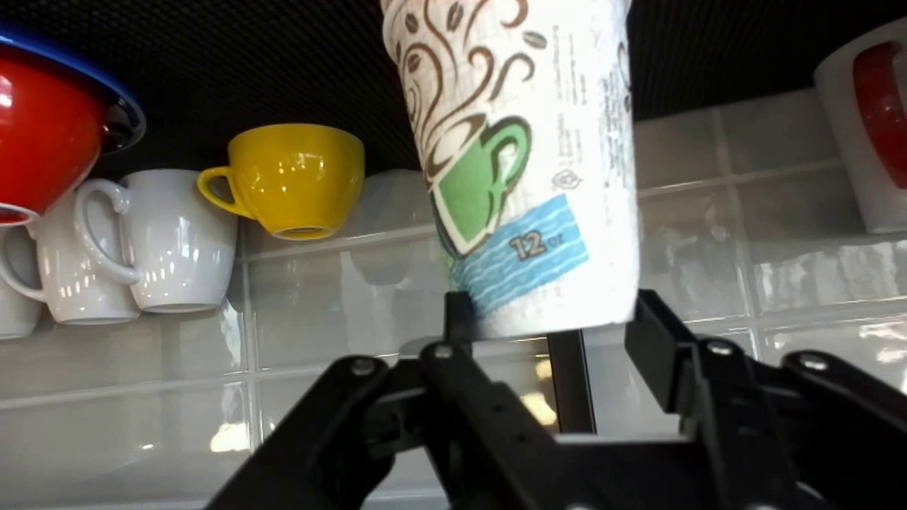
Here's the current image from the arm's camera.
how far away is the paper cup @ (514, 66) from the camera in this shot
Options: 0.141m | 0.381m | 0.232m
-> 0.141m
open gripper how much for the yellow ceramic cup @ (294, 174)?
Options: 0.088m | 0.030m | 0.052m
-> 0.088m
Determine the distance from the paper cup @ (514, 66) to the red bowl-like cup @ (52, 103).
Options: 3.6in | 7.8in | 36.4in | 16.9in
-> 7.8in
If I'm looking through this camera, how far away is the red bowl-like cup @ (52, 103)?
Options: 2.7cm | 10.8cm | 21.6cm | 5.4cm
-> 21.6cm
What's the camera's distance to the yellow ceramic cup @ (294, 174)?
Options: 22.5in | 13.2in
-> 13.2in
